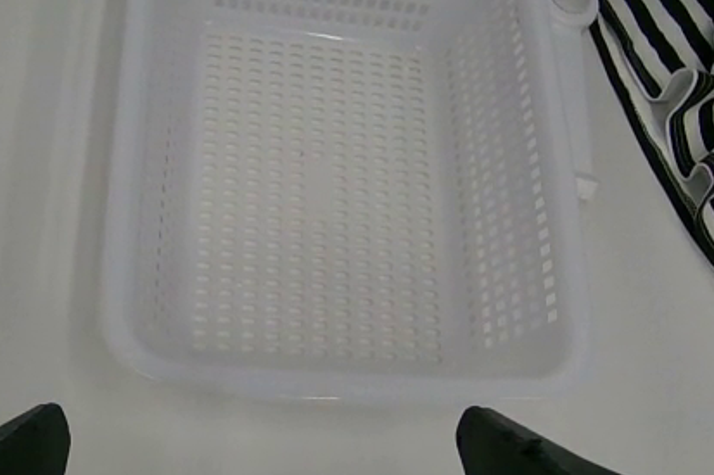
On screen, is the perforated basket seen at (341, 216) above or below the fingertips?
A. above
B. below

A. above

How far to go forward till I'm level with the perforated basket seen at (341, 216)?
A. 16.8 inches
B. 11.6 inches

B. 11.6 inches

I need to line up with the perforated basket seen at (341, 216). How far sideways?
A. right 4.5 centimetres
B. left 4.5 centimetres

A. right 4.5 centimetres

